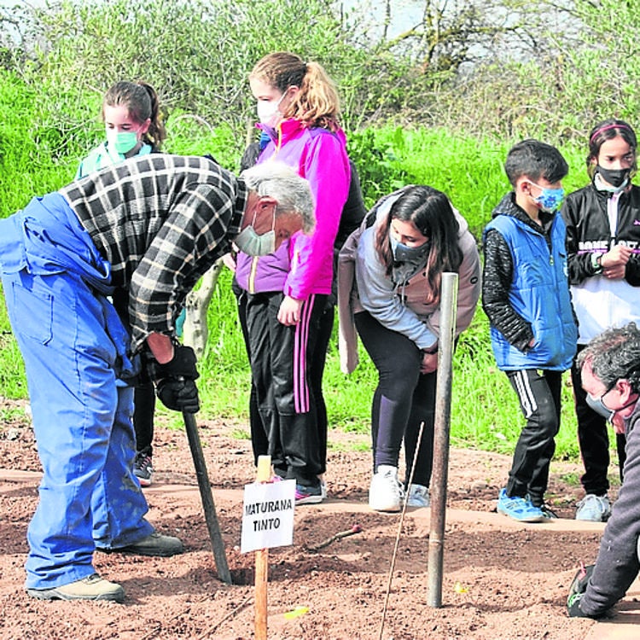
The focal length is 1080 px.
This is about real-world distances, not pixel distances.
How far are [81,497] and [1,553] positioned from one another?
3.02ft

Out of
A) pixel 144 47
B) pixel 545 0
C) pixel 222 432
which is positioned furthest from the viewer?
pixel 545 0

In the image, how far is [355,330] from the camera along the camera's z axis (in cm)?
541

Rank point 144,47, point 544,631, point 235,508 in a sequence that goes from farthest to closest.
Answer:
point 144,47 > point 235,508 > point 544,631

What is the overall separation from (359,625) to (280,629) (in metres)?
0.28

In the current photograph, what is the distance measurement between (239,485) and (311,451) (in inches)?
37.1

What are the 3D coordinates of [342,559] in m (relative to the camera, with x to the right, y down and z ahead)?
(0.10, 1.01, 4.57)

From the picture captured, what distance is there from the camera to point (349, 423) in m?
7.72

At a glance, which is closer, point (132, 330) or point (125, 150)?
point (132, 330)

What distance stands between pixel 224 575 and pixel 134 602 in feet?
1.50

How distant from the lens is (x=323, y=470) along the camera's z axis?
531 cm

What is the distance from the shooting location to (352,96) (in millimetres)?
10352

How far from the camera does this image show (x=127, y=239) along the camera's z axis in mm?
3803

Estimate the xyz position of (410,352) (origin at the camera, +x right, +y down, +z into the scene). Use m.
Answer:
(0.43, 0.15, 5.13)

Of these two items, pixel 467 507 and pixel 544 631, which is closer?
pixel 544 631

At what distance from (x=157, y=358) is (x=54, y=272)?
54cm

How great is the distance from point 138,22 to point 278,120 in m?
4.36

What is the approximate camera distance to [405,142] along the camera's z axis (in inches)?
442

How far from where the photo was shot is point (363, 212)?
5391 millimetres

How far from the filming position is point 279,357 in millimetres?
5039

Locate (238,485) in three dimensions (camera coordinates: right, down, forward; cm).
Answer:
(-45, 92, 598)

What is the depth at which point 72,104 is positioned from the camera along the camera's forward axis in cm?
988

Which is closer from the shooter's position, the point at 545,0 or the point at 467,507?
the point at 467,507
